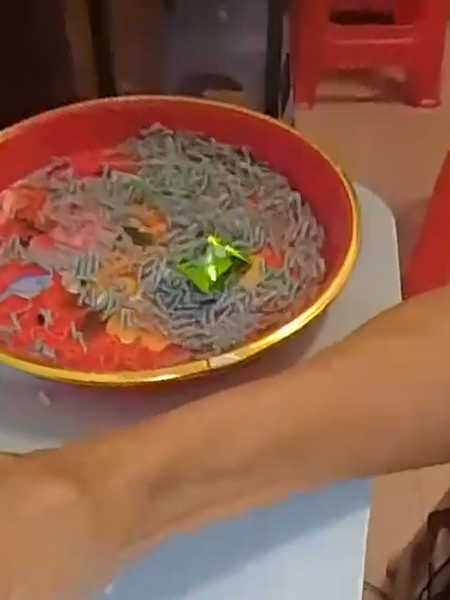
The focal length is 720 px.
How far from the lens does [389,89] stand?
8.737ft

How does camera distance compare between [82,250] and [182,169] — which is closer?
[82,250]

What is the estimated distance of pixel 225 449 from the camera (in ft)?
0.788

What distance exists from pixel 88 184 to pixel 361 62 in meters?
2.180

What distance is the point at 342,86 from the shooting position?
2.607 meters

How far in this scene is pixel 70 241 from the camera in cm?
40.5

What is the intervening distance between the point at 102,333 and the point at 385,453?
150mm

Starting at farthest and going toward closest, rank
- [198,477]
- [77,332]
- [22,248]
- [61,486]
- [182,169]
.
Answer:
[182,169] > [22,248] > [77,332] > [198,477] > [61,486]

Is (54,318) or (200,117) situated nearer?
(54,318)

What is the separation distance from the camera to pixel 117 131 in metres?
0.467

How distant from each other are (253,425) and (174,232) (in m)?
0.180

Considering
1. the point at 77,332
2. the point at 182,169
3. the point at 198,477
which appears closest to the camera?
the point at 198,477

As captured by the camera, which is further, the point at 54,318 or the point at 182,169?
the point at 182,169

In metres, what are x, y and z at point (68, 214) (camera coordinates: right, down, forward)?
(-0.088, -0.046, 0.420)

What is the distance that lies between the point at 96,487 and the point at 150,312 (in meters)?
0.158

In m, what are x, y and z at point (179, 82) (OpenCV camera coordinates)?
(-0.144, -0.658, 2.387)

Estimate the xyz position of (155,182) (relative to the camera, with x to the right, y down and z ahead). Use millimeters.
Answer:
(-41, -66, 436)

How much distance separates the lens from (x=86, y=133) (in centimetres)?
45.5

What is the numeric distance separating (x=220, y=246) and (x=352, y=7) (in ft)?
7.958

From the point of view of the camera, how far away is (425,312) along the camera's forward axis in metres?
0.289

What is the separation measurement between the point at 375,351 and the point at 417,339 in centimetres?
1.7

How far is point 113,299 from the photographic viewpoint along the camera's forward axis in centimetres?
36.7
